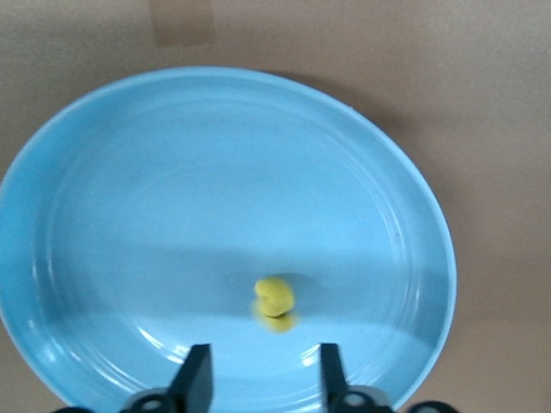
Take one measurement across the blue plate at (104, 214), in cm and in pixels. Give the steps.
Real size: about 19.1 cm
Edges: (9, 169), (439, 353)
Apparent size = sqrt((439 - 9)^2 + (353 - 169)^2) = 468 px
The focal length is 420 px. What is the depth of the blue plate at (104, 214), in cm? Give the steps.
Depth = focal length * real size / apparent size = 420 * 19.1 / 468 = 17.1 cm
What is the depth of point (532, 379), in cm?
22.7
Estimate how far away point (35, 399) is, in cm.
23.8
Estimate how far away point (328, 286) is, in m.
0.20
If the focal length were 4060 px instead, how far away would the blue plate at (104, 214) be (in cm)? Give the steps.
Depth = focal length * real size / apparent size = 4060 * 19.1 / 468 = 165.7 cm
